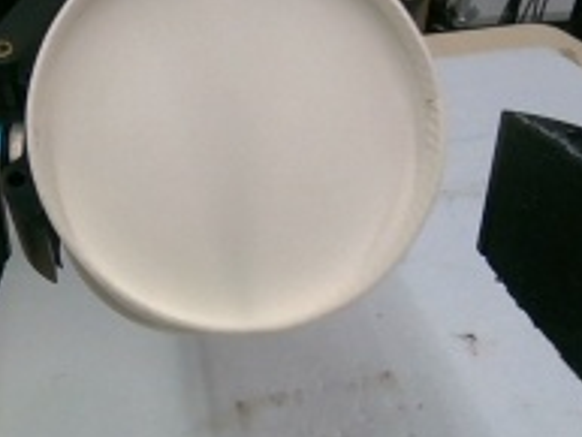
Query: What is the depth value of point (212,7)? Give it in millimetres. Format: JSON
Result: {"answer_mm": 94}
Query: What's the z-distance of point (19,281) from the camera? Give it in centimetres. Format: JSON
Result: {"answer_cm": 35.0}
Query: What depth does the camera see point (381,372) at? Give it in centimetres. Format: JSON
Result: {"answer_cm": 31.7}
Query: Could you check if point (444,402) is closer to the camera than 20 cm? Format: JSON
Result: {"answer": false}
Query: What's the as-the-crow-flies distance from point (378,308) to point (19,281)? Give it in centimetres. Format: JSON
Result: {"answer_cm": 19.5}
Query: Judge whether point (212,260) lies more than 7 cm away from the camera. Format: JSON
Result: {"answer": true}
